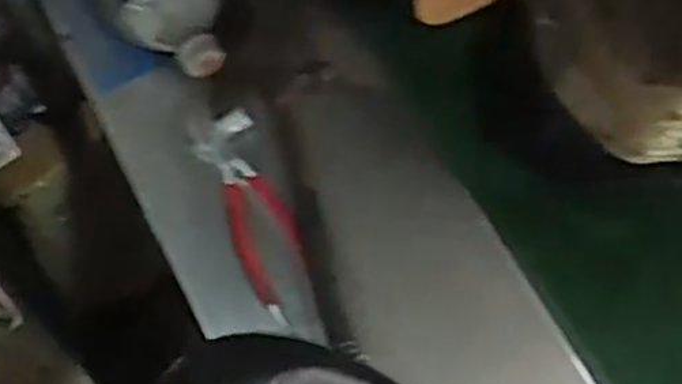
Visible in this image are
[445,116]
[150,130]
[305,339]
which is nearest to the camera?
[305,339]

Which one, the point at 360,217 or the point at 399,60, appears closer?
the point at 360,217

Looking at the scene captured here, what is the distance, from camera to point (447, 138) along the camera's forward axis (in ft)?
2.613

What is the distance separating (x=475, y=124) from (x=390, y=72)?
84 mm

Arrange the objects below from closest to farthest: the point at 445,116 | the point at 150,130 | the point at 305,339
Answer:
the point at 305,339 < the point at 150,130 < the point at 445,116

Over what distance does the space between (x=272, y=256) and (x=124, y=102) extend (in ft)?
0.585

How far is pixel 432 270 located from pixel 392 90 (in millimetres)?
186

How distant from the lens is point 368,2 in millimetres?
767

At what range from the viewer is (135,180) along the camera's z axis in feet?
2.293

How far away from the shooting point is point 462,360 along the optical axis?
646mm

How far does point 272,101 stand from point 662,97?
1.500ft

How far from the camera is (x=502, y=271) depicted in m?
0.683

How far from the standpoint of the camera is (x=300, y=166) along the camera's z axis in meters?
0.693

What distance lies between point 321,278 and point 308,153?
3.98 inches

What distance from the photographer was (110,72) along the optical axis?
736 millimetres

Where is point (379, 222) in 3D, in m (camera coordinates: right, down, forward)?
(0.028, 0.023, 0.684)

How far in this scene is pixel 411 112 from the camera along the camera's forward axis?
79.2cm

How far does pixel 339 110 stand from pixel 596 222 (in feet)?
0.757

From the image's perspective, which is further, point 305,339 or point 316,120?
point 316,120

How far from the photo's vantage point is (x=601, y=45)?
297 mm

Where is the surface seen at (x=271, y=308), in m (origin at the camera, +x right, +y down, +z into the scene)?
(-0.050, 0.083, 0.657)

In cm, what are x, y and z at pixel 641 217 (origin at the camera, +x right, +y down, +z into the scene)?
(24.1, 2.1, 76.8)

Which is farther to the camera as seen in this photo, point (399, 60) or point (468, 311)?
point (399, 60)
